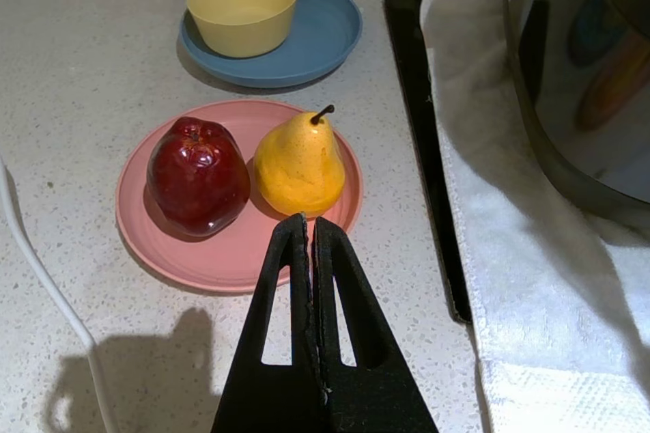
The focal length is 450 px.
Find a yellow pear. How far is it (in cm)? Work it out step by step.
Position in the image: (299, 166)
Edge pixels: (254, 174), (342, 157)
Apparent size = √((342 − 254)² + (174 − 157)²) = 90 px
Physical size ≈ 6.4 cm
Distance = focal length × physical size / apparent size = 450 × 6.4 / 90 = 32.0 cm
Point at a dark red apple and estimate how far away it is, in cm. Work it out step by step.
Position in the image: (196, 175)
Edge pixels: (170, 225), (228, 131)
Apparent size = √((228 − 170)² + (225 − 131)²) = 110 px
Physical size ≈ 7.4 cm
Distance = focal length × physical size / apparent size = 450 × 7.4 / 110 = 30.3 cm
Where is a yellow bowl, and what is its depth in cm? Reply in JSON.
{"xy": [239, 23], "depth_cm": 43.0}
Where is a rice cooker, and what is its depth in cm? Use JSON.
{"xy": [595, 116], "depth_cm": 27.6}
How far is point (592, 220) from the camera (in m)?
0.333
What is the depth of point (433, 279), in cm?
32.7
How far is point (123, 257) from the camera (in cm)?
33.5
